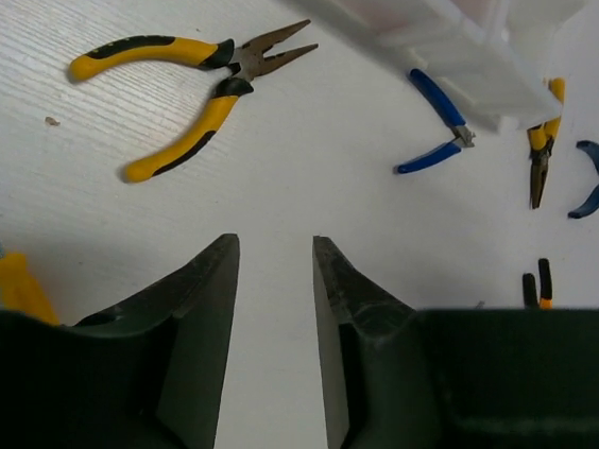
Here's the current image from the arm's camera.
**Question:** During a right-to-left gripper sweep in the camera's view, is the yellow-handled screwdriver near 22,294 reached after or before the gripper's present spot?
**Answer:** after

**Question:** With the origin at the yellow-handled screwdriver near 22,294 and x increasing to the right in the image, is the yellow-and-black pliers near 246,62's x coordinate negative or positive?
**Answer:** positive

